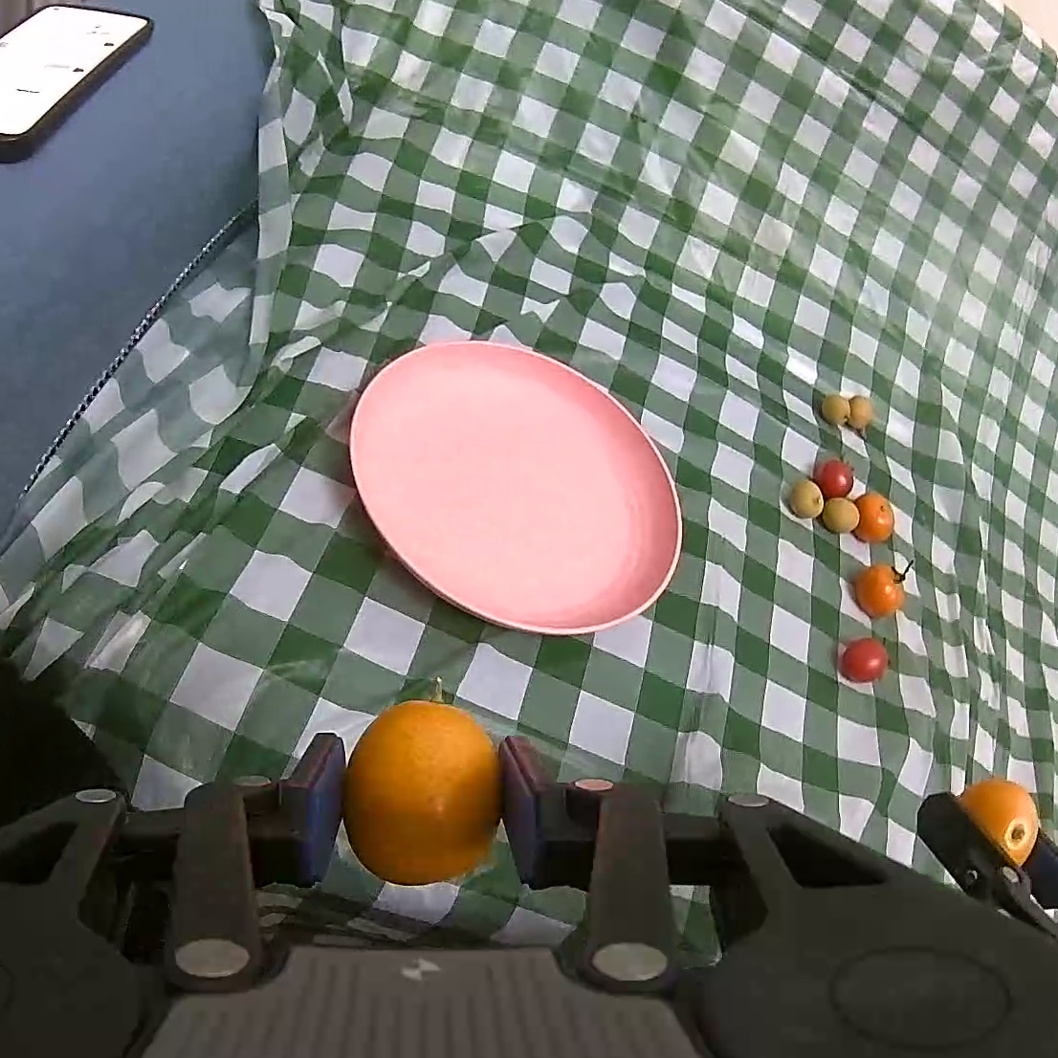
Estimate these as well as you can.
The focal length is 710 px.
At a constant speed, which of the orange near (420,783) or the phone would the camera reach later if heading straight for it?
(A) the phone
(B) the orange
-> A
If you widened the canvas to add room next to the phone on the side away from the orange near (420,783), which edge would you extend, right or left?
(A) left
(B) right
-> A
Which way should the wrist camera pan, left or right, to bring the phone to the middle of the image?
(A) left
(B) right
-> A
